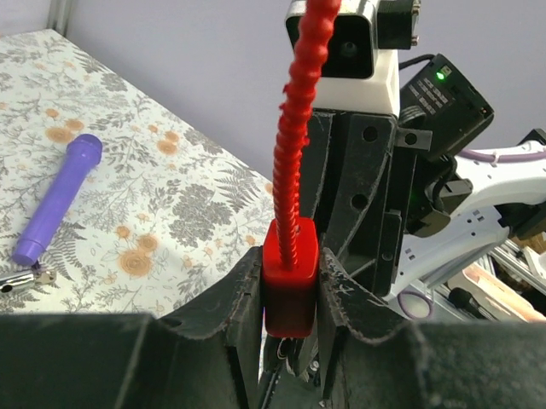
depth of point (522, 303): 36.3 in
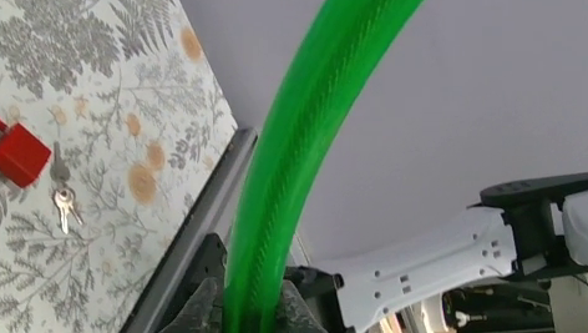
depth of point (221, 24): 26.4 in
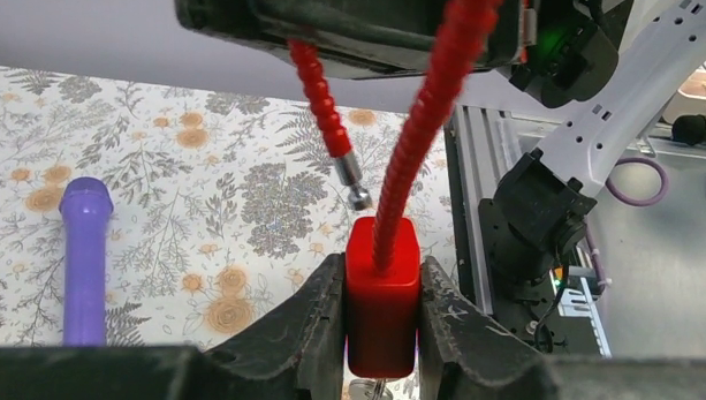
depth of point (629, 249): 23.3 in
